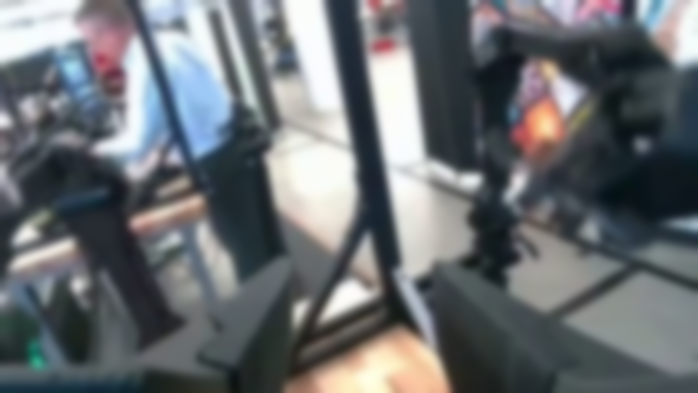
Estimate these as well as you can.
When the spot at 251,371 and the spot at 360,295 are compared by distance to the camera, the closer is the spot at 251,371.
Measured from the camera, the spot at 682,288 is one hundred ninety-one centimetres away.
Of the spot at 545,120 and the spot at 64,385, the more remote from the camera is the spot at 545,120.
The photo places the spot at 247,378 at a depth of six centimetres.
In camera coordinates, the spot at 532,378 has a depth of six centimetres.
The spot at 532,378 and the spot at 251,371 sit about four centimetres from each other.
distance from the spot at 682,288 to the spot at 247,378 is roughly two hundred thirty-six centimetres
